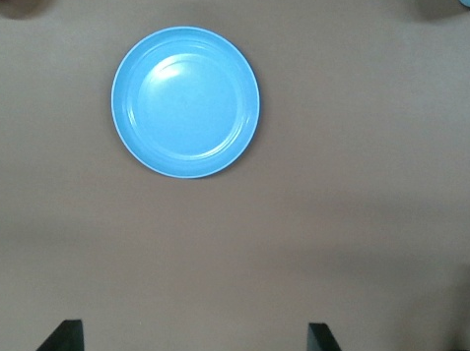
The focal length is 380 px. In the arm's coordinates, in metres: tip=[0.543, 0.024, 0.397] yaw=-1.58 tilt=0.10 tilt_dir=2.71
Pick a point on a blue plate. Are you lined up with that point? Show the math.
Blue plate: at (185, 90)
Going straight down, the gripper lands at: (225, 177)
Error right in the image ≈ -0.053 m
Error up in the image ≈ 0.122 m
Image right, in the arm's axes = (cos(yaw), sin(yaw)) = (cos(-1.58), sin(-1.58)) = (-0.009, -1.000)
Image up, in the arm's axes = (-sin(yaw), cos(yaw)) = (1.000, -0.009)
Move = error right × image right + error up × image up = -0.053 × (-0.009, -1.000) + 0.122 × (1.000, -0.009) = (0.122, 0.052) m
Goal = tip + move = (0.543, 0.024) + (0.122, 0.052) = (0.665, 0.076) m
Distance to move = √(0.122² + 0.052²) = 0.133 m
Lined up (within 0.02 m)? 0.133 ≥ 0.02, so no
